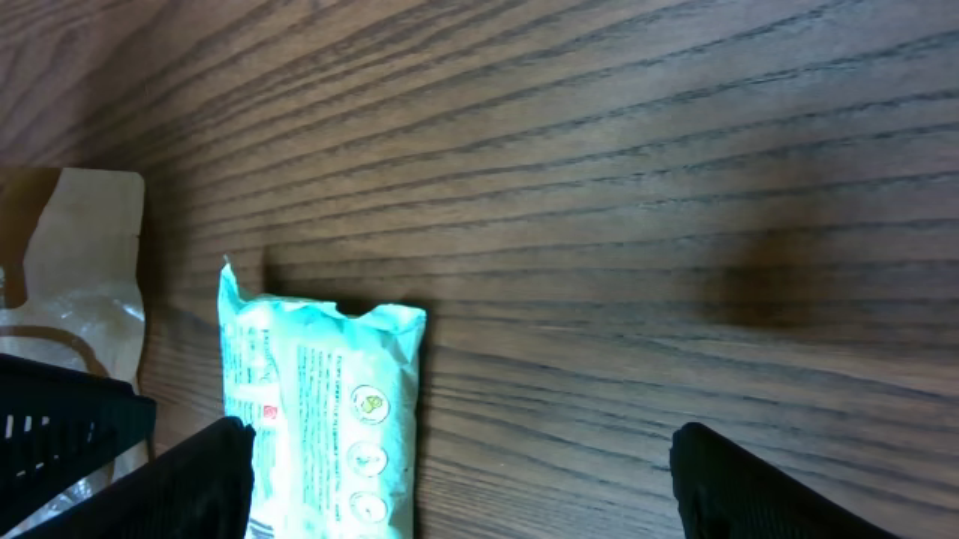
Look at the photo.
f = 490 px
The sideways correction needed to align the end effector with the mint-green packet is 4.8 cm left.
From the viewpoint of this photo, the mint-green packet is 15.0 cm away.
